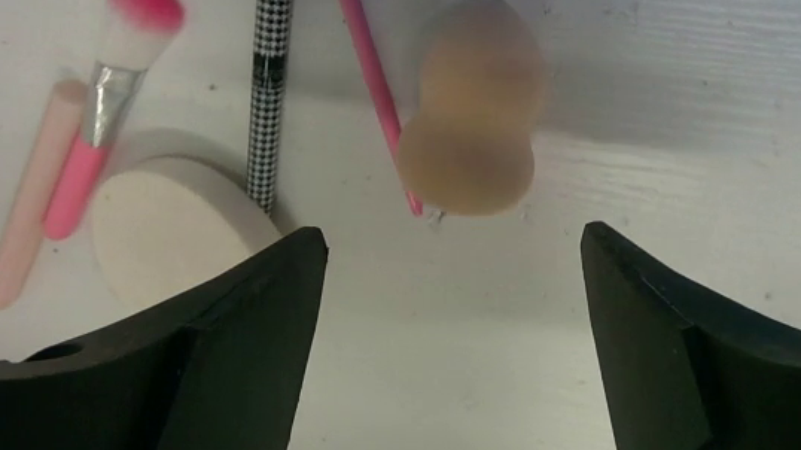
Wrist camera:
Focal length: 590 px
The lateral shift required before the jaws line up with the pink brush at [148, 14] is 9.7 cm left.
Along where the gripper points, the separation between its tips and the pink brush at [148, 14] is 7.3 cm.
